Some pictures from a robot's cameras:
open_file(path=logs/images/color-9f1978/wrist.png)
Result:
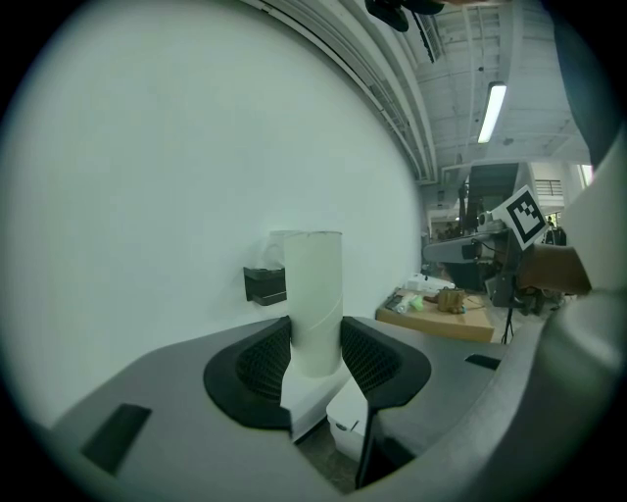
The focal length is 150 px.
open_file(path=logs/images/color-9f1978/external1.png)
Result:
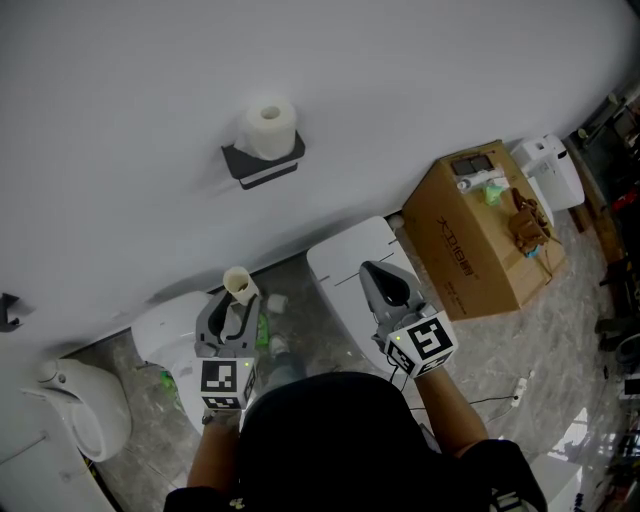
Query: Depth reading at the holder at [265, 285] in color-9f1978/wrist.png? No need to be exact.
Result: 393 millimeters.
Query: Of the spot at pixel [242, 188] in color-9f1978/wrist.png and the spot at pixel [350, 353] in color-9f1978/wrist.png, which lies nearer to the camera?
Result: The spot at pixel [350, 353] in color-9f1978/wrist.png.
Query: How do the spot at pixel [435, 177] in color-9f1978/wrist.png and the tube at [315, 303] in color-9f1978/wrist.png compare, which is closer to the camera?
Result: The tube at [315, 303] in color-9f1978/wrist.png.
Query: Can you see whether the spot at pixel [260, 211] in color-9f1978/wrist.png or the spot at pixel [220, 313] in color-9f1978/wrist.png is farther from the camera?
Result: The spot at pixel [260, 211] in color-9f1978/wrist.png.
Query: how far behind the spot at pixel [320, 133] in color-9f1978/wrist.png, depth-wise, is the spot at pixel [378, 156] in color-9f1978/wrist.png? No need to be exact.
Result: 540 millimeters.
